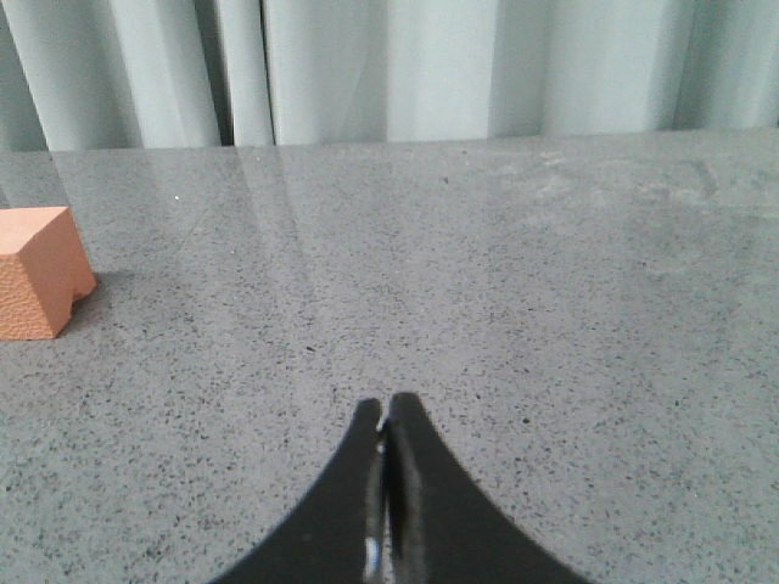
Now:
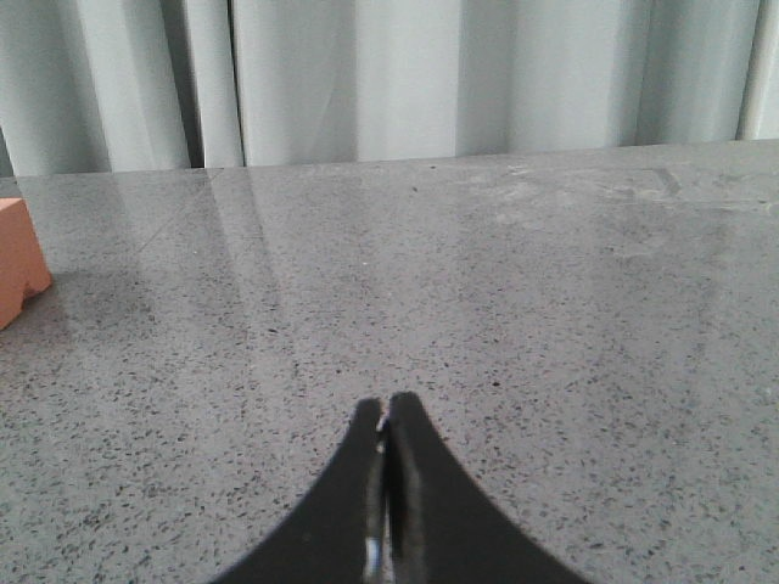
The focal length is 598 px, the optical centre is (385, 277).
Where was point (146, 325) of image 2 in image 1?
[190, 337]
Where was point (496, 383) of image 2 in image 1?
[525, 420]
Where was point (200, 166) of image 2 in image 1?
[230, 143]
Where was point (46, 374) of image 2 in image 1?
[100, 390]
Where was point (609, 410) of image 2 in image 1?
[634, 456]
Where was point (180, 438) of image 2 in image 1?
[229, 467]
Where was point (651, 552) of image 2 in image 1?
out of view
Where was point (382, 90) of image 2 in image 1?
[415, 70]
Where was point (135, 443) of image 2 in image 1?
[188, 471]
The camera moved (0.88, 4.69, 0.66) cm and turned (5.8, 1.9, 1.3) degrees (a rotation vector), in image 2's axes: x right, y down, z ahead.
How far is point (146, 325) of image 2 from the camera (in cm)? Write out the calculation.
Same point in image 1: (190, 337)
Lens distortion: small
With the camera's turn undone = (190, 337) rotated by (-5.8, -1.9, -1.3) degrees = (167, 405)
Shift in y = 405 − 325 = 80 px
Pixels from centre = 405 − 277 = 128 px
Depth = (focal length × move down − pixels from centre × move ahead) ÷ shift = (598 × 4.69 − 128 × 0.66) ÷ 80 = (2804.62 − 84.48) ÷ 80 = 2720.14 ÷ 80 = 34.0 cm
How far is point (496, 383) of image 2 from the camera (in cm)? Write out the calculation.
Same point in image 1: (525, 420)
Lens distortion: small
With the camera's turn undone = (525, 420) rotated by (-5.8, -1.9, -1.3) degrees = (512, 481)
Shift in y = 481 − 383 = 98 px
Pixels from centre = 481 − 277 = 204 px
Depth = (focal length × move down − pixels from centre × move ahead) ÷ shift = (598 × 4.69 − 204 × 0.66) ÷ 98 = (2804.62 − 134.64) ÷ 98 = 2669.98 ÷ 98 = 27.2 cm
